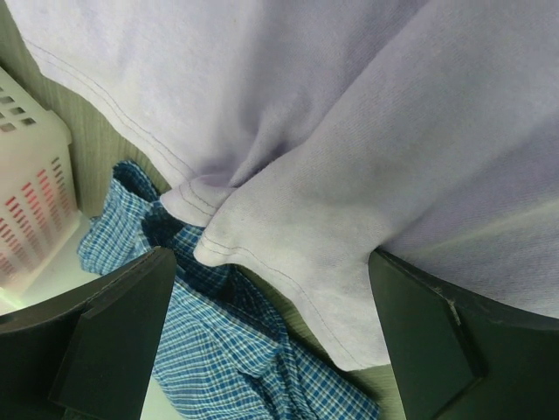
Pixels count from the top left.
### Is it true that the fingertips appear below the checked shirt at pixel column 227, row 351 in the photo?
no

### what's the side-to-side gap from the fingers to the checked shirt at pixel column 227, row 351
0.031 m to the left

